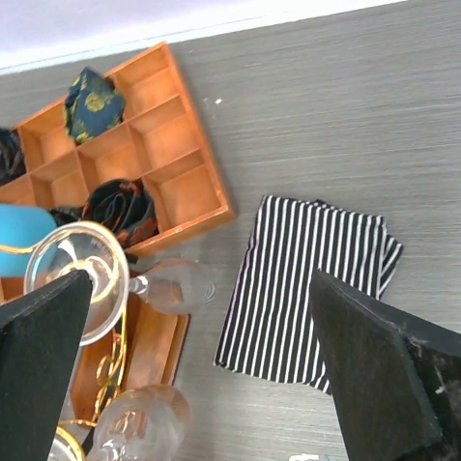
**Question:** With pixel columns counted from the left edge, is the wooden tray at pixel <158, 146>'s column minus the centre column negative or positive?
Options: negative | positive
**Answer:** negative

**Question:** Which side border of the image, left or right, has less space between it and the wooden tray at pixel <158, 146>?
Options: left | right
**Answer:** left

